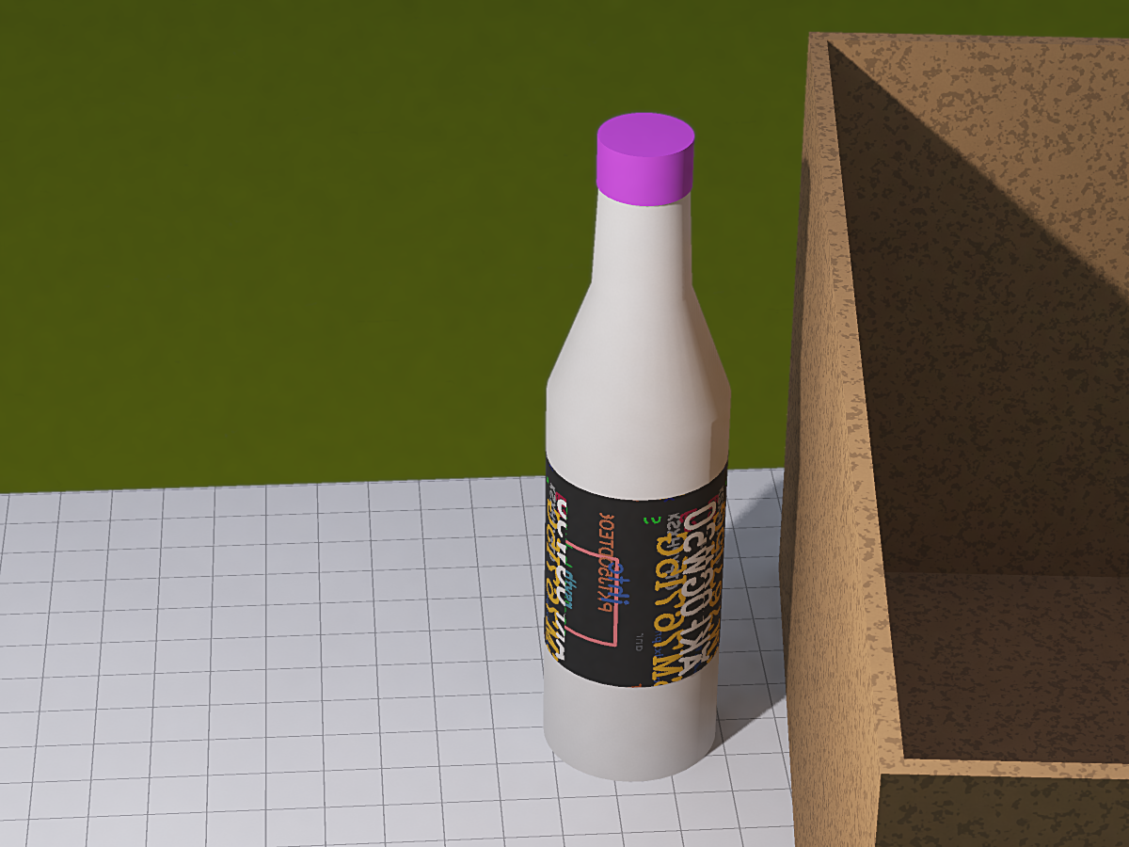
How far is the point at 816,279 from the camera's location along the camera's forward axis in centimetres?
101.8

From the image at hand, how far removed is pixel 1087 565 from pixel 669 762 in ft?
0.646

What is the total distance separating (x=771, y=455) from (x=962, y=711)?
1.717 meters

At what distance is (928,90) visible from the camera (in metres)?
1.088

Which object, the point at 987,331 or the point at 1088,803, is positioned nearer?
the point at 1088,803

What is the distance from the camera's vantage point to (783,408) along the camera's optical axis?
290.3 cm

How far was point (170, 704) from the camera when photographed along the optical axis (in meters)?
1.126

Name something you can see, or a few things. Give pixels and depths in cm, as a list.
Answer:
- bottle (636, 480): 102.7 cm

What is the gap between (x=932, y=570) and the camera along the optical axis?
3.915 ft

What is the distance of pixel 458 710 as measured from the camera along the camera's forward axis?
1.125 m

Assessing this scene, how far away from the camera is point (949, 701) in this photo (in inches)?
44.39

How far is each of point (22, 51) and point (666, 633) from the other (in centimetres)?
257.2

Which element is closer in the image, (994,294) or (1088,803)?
(1088,803)

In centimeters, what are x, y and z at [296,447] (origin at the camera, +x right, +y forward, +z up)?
(-23.7, 283.9, -2.1)

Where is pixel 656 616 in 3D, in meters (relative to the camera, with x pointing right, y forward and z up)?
(0.030, 1.056, -0.064)

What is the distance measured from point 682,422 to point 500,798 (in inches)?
6.06

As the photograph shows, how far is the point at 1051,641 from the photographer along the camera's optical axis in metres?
1.158
